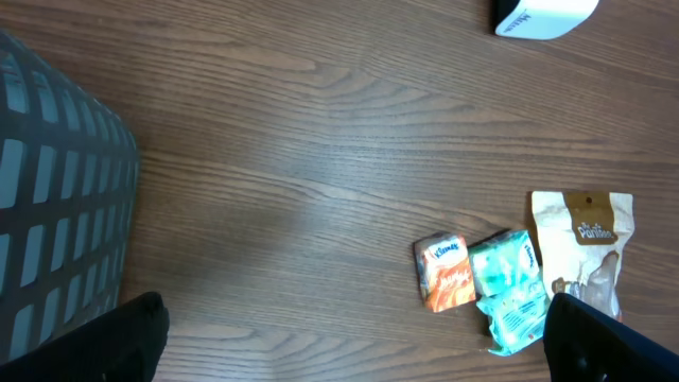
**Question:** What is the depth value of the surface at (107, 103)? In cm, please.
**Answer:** 31.9 centimetres.

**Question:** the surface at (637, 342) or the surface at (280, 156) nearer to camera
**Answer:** The surface at (637, 342).

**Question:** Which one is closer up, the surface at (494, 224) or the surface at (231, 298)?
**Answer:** The surface at (231, 298).

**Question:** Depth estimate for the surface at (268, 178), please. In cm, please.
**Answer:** 35.3 centimetres.

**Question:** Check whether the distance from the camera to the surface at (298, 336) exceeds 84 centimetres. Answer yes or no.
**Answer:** No.

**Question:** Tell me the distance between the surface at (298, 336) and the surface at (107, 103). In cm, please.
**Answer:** 29.7 centimetres.

